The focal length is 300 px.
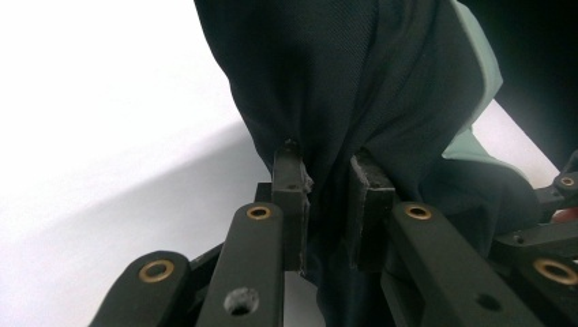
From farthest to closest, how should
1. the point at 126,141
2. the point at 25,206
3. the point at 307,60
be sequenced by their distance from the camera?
the point at 126,141, the point at 25,206, the point at 307,60

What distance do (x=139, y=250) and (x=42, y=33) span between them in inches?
5.64

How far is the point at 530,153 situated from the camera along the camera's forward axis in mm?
379

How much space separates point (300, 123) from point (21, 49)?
0.576 ft

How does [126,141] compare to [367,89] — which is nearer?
[367,89]

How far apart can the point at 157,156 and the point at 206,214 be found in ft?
0.146

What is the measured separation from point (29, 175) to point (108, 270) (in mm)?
60

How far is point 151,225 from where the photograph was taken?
0.502 ft

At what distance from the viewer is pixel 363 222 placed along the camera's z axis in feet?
0.268

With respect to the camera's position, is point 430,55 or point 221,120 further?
point 221,120

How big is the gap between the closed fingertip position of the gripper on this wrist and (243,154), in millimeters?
95

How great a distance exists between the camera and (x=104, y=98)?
0.172 meters

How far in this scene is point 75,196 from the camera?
144 mm

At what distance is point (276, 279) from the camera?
0.054m

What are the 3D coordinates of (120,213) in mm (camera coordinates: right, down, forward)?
(-85, 26, 149)

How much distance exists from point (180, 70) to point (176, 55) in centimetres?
1.3

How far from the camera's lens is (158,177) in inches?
6.50

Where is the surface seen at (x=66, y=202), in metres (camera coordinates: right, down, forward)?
(-0.107, 0.019, 0.141)

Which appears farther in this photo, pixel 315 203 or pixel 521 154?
pixel 521 154

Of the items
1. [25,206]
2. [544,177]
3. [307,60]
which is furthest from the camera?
[544,177]

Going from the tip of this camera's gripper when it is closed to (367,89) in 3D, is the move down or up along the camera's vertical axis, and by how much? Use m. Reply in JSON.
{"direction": "up", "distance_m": 0.030}

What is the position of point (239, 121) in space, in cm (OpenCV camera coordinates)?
(-3.4, -2.9, 20.7)

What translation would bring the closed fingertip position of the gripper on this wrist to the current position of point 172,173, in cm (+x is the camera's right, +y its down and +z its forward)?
(-7.7, 0.0, 5.7)

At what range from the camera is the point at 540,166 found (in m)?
0.372

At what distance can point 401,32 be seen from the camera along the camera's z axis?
0.089 m

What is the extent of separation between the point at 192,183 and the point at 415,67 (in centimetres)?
13.1

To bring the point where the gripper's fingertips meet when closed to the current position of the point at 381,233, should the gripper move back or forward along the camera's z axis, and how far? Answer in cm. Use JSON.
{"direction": "back", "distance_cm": 3.0}
